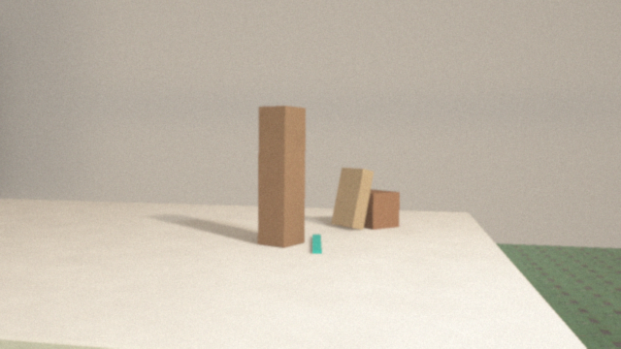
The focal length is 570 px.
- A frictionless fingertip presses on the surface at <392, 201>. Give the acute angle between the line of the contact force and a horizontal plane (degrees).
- 0 degrees
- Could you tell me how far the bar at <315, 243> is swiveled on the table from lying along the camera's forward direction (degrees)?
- 0 degrees
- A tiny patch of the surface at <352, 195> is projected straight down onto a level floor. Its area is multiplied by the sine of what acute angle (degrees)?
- 13 degrees
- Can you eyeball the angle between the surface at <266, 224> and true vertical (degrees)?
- 0 degrees
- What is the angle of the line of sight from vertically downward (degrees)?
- 87 degrees
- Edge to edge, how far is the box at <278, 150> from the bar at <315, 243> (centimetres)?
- 0.9 centimetres
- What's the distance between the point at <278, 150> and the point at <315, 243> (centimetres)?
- 11.1 centimetres
